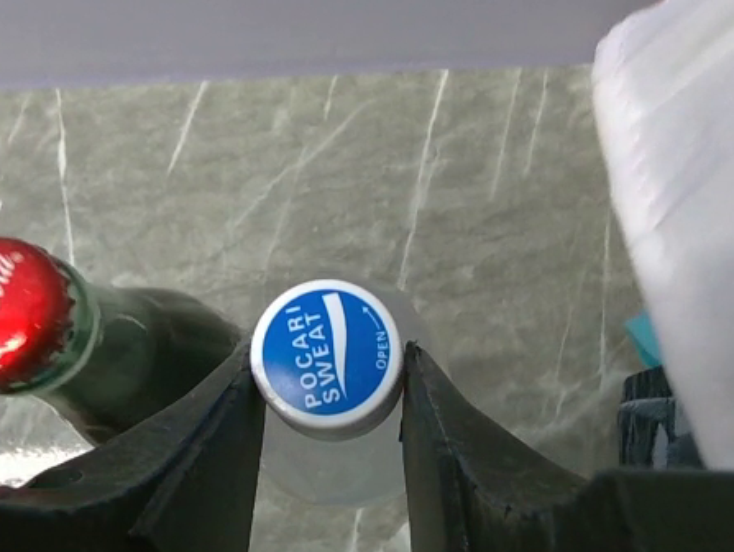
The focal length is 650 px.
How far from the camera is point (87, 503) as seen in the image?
6.0cm

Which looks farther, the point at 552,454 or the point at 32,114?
the point at 32,114

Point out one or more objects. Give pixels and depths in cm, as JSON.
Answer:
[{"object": "Pocari Sweat bottle", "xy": [327, 355], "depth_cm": 12.3}]

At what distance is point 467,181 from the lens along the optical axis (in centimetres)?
38.3

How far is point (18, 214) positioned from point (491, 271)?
0.28 meters

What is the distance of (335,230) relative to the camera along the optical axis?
0.37 metres

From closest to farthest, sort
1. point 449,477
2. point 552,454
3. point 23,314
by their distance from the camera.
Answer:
point 449,477, point 23,314, point 552,454

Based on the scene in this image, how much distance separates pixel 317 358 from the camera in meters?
0.12

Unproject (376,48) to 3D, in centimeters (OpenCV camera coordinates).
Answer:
(0.6, -13.7, 38.8)

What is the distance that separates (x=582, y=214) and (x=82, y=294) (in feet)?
1.03

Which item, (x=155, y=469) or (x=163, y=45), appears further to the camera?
(x=163, y=45)

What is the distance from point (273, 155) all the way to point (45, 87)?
0.500 ft

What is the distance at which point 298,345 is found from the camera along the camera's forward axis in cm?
12.4

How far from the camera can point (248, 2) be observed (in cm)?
34.6

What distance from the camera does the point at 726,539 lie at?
1.25 inches

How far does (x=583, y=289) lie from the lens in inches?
14.36

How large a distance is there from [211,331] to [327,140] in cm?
22.3

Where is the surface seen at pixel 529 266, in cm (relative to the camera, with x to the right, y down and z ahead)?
(9.2, -0.5, 36.8)
